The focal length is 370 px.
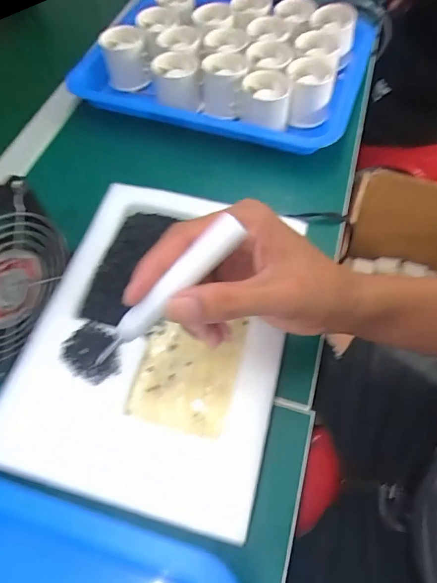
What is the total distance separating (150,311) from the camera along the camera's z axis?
207mm

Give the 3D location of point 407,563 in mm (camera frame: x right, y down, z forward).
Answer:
(180, 259, 354)

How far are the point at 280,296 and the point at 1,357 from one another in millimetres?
220

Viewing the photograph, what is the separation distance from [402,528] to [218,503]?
0.826 feet

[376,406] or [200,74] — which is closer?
[200,74]

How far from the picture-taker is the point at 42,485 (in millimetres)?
234

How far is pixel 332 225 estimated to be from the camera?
369mm

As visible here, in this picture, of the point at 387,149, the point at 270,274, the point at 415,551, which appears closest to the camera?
the point at 270,274

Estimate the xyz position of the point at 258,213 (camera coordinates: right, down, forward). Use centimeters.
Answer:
(2.3, -4.6, 21.8)

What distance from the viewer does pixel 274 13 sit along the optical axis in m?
0.454

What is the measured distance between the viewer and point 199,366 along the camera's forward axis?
0.278m

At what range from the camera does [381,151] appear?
855 millimetres

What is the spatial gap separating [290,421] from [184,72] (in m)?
0.385

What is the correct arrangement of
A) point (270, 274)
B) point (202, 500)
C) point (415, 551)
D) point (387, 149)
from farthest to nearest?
point (387, 149) → point (415, 551) → point (202, 500) → point (270, 274)

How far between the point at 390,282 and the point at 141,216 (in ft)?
0.725

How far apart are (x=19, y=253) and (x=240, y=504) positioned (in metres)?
0.226

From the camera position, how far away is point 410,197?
2.865ft

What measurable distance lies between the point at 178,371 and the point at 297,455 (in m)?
0.104

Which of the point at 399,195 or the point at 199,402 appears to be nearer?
the point at 199,402

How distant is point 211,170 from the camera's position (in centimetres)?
41.7

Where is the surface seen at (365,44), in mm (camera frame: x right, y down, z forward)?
(194, -325, 489)

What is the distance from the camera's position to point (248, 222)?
0.708 feet

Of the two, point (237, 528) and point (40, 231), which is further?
point (40, 231)
